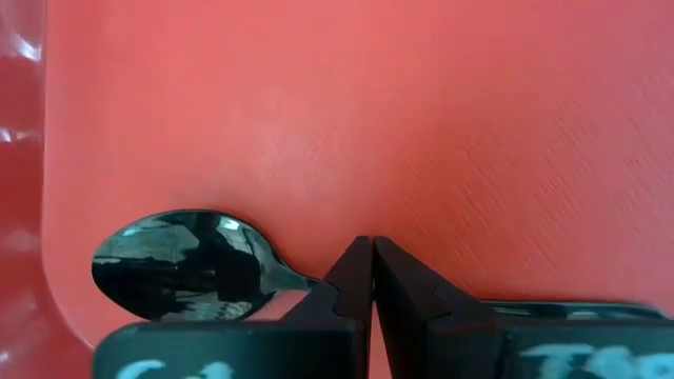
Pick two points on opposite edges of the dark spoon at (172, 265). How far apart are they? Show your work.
True size ≈ 6.2 cm
Edges: (92, 265), (288, 265)
Size in pixels = 288 - 92 = 196 px
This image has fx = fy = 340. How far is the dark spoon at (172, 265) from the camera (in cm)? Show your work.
Distance from the camera = focal length × true size / size in pixels = 340 × 6.2 / 196 = 10.8 cm
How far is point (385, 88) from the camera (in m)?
0.107
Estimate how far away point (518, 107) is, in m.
0.103
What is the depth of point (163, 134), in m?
0.117
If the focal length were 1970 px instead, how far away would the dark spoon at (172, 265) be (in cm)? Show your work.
Distance from the camera = focal length × true size / size in pixels = 1970 × 6.2 / 196 = 62.3 cm
